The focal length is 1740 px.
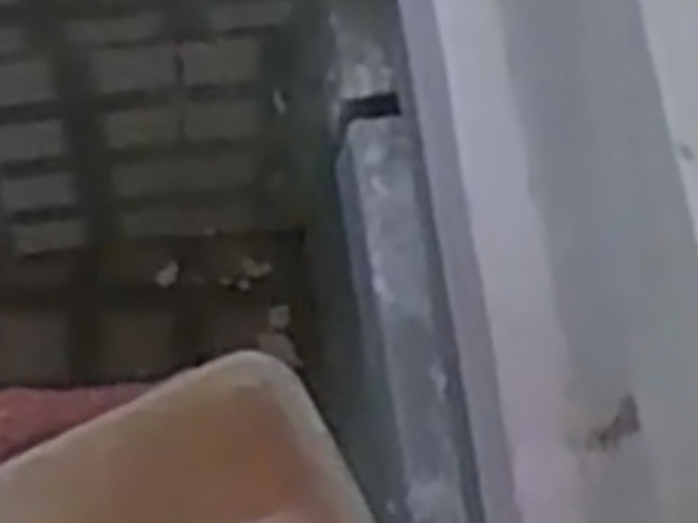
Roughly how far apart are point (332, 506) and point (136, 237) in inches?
41.26

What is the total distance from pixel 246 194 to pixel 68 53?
1.094 ft

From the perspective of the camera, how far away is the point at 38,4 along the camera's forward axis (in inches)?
46.72

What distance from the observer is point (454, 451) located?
3.430ft

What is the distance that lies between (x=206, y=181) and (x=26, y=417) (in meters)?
0.986

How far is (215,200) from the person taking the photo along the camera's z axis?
1.552 meters

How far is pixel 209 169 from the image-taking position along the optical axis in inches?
58.91

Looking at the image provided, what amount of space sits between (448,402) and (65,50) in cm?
41.1

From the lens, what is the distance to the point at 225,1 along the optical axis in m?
1.241

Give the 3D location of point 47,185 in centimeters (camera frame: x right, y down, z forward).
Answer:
(-25.5, -6.5, 146.6)

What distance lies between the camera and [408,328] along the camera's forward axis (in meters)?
1.079

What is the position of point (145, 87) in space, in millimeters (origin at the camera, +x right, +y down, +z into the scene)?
(-155, -133, 1326)

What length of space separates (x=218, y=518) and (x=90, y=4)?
0.702 metres

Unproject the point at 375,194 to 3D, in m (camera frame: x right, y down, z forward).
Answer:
(0.016, -0.043, 1.116)

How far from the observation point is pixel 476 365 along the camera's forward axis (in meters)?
0.794

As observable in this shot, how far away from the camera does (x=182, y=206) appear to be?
153.9cm

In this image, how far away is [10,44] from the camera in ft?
4.053
